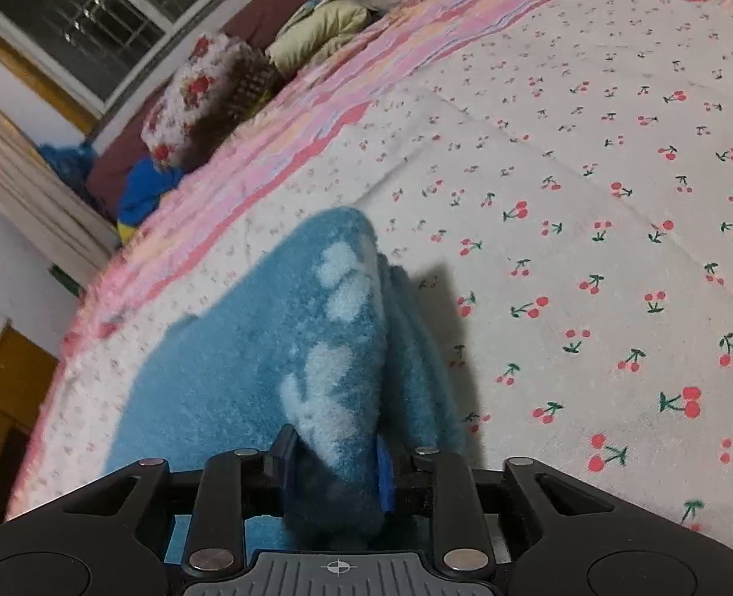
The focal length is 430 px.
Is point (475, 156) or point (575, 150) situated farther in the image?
point (475, 156)

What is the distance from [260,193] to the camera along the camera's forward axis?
57.3 cm

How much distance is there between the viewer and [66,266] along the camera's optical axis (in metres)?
1.932

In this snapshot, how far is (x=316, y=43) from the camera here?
1.315 metres

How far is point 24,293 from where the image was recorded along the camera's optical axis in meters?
1.785

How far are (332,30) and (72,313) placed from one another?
1988 mm

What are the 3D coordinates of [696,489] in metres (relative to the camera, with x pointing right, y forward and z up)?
(0.114, 0.104, -0.062)

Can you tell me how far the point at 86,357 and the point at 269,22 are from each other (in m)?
1.665

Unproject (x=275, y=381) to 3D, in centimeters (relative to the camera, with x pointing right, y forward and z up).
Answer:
(-3.2, 14.8, -2.9)

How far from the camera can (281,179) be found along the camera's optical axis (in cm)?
55.3

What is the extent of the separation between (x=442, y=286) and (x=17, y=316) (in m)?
2.340

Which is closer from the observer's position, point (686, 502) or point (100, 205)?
point (686, 502)

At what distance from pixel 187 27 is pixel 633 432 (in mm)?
2292

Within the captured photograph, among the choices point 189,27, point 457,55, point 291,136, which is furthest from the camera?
point 189,27

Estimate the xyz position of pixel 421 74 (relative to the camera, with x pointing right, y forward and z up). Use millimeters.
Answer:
(72, 489, 282)

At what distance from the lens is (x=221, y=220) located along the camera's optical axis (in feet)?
2.039

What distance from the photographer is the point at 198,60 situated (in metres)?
1.356

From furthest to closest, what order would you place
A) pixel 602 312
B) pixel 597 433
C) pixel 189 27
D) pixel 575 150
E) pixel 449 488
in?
pixel 189 27 → pixel 575 150 → pixel 602 312 → pixel 597 433 → pixel 449 488

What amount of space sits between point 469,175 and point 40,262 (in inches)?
100.36

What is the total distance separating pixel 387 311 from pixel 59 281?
8.484ft

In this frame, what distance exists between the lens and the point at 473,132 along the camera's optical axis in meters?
0.335

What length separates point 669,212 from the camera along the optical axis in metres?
0.175

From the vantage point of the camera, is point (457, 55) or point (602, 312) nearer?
point (602, 312)
